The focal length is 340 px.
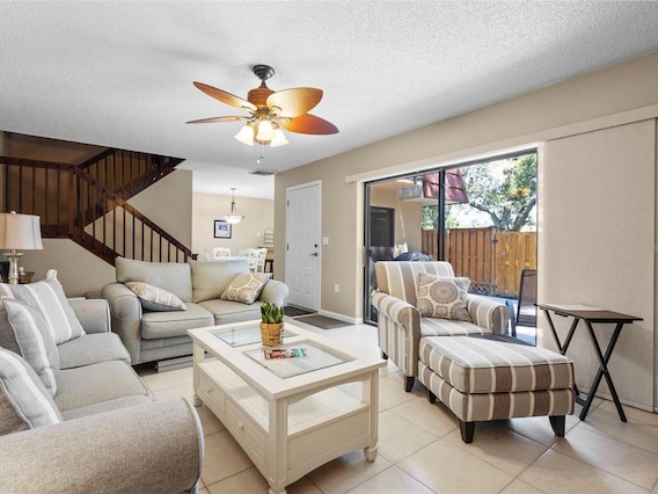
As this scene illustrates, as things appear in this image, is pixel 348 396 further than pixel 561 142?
No

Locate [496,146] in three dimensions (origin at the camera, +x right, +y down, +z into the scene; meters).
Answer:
(1.48, -0.89, 3.06)

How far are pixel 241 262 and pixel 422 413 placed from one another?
2486mm

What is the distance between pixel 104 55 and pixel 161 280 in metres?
1.90

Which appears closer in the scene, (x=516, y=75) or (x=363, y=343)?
(x=516, y=75)

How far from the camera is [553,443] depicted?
188 centimetres

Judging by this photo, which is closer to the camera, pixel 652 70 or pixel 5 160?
pixel 652 70

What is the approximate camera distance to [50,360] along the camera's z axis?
143 centimetres

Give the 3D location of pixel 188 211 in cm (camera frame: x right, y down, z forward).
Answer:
(-256, -64, 613)

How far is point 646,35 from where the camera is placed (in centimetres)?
213

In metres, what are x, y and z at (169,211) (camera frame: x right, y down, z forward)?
(-2.82, -0.62, 5.96)

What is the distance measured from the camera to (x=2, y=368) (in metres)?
0.77

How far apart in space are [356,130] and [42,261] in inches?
158

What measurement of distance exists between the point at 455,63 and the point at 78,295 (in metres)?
4.74

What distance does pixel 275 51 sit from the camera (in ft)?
7.39

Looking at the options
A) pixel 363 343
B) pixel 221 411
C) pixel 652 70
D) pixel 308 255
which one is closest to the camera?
pixel 221 411

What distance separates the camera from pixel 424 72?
254 cm

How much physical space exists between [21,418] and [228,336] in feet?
4.65

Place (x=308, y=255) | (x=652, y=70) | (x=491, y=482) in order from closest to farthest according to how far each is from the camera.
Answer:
(x=491, y=482) < (x=652, y=70) < (x=308, y=255)

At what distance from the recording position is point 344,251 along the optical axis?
4.66 meters

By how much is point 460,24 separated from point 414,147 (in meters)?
1.81

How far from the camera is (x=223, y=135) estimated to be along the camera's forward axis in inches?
155

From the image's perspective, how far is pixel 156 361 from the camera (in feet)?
9.09
